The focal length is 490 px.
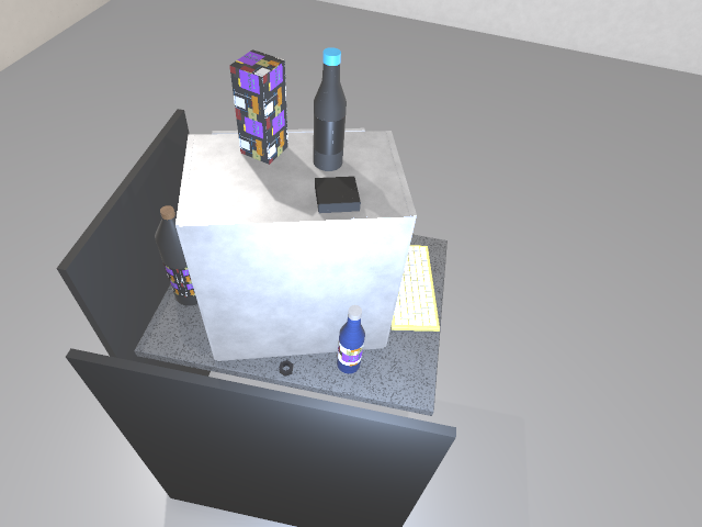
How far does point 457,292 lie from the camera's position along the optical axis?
239.2cm

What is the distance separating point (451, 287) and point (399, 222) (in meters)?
1.549

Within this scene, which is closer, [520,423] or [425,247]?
[425,247]

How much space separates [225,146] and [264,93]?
19.1 centimetres

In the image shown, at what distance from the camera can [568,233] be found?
271.1 centimetres

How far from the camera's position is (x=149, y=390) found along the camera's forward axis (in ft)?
3.352

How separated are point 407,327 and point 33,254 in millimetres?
1995

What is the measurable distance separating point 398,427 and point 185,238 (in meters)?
0.527

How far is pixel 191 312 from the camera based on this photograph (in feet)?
4.309

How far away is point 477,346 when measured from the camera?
2202 millimetres

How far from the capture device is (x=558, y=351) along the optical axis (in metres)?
2.211

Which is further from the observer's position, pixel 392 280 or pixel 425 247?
pixel 425 247

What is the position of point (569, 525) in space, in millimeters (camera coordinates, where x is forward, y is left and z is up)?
(1747, -775, -926)

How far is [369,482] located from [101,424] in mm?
1194

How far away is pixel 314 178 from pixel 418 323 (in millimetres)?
539

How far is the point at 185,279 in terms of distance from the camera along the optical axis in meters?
1.243

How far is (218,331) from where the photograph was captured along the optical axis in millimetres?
1126

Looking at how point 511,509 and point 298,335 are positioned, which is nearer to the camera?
point 298,335

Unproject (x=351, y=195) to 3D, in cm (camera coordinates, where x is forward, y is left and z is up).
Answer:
(91.1, -0.1, 12.4)

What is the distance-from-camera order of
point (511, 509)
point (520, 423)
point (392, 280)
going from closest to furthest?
point (392, 280) → point (511, 509) → point (520, 423)

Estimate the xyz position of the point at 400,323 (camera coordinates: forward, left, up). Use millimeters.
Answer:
(1315, -133, -159)

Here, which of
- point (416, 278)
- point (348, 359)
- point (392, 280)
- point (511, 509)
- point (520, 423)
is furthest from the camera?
point (520, 423)

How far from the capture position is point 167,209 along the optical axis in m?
1.120
